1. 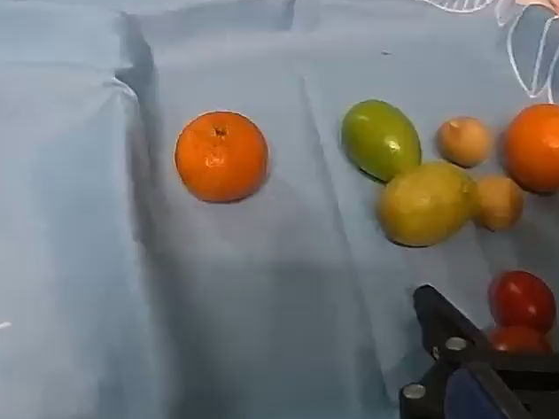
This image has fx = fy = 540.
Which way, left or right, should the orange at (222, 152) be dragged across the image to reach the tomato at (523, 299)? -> Right.
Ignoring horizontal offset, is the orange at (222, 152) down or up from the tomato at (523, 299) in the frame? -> Up.
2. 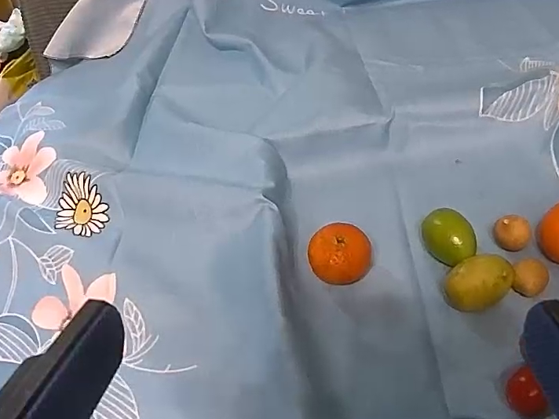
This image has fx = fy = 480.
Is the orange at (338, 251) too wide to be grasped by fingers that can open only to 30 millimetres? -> Yep.
